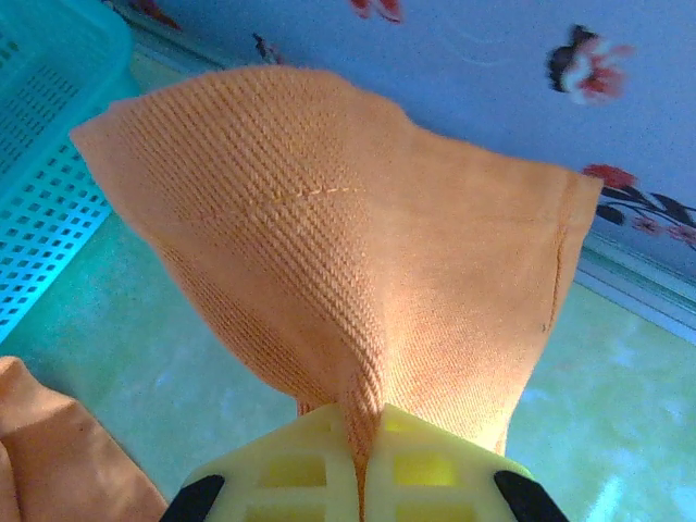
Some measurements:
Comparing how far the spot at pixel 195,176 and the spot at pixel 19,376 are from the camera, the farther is the spot at pixel 19,376.
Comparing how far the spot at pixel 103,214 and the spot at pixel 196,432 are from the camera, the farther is the spot at pixel 103,214.
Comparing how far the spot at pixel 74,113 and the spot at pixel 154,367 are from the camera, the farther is the spot at pixel 154,367.
